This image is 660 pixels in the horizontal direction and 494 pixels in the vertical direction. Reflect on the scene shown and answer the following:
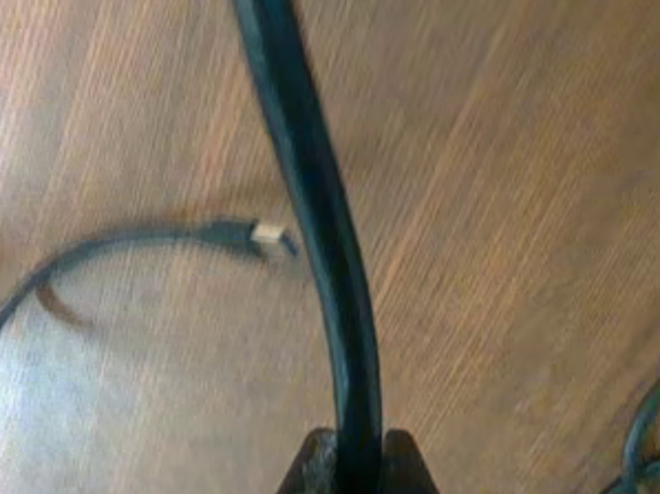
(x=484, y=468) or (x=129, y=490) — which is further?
(x=129, y=490)

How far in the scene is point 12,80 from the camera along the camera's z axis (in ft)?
0.86

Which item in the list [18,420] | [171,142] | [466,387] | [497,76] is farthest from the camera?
[18,420]

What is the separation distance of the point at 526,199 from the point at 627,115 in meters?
0.05

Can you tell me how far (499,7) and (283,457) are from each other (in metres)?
0.20

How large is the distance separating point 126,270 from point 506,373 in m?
0.16

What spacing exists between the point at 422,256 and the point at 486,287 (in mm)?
28

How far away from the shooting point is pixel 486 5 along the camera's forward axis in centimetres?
23.4

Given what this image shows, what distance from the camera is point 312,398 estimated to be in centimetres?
30.2

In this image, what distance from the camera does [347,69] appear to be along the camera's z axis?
0.811 ft

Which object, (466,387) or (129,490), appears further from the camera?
(129,490)

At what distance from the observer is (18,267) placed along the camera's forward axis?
291 millimetres

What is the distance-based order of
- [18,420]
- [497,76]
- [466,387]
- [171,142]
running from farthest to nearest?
[18,420], [466,387], [171,142], [497,76]

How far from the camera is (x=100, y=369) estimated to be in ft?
1.00

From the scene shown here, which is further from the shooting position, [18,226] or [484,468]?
[484,468]

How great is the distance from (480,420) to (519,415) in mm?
16

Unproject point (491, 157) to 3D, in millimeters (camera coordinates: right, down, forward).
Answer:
(58, -32, 254)

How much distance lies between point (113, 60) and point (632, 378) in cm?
23.3

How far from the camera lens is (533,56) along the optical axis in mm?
239

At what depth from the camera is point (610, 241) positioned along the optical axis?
0.26 m

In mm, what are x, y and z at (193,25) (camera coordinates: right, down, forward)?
(-47, -77, 247)

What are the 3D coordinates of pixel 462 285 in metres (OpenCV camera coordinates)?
(0.051, 0.015, 0.275)

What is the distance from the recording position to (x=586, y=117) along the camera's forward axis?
24.5 centimetres
